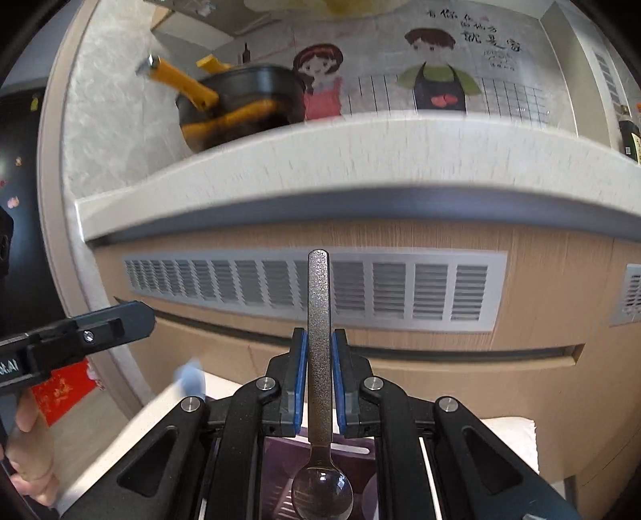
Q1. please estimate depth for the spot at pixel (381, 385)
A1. 7.6 centimeters, roughly.

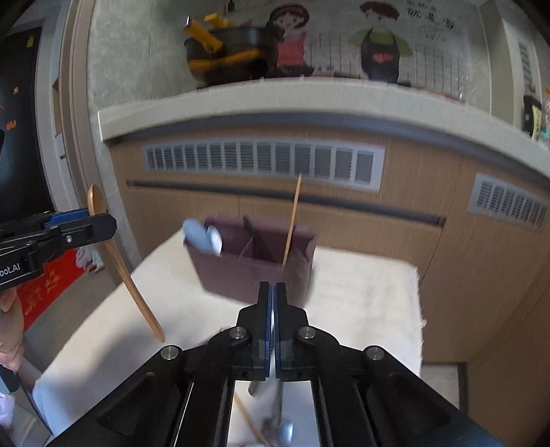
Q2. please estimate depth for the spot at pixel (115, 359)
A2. 21.8 centimeters, roughly.

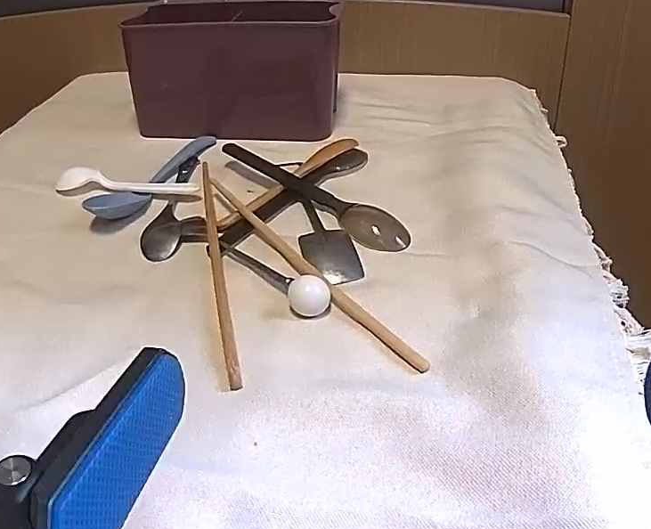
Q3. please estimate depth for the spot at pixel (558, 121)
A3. 59.2 centimeters, roughly.

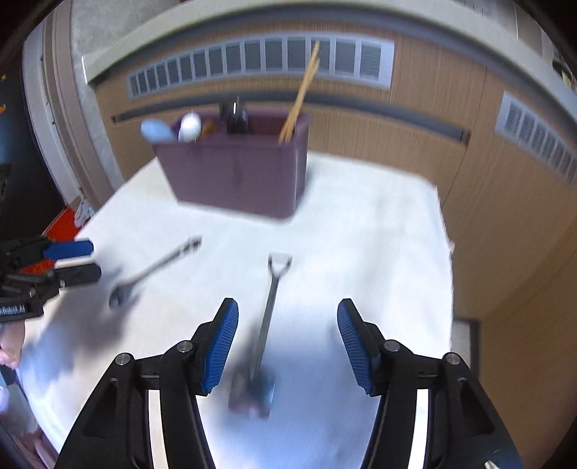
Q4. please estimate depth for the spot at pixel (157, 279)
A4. 20.2 centimeters, roughly.

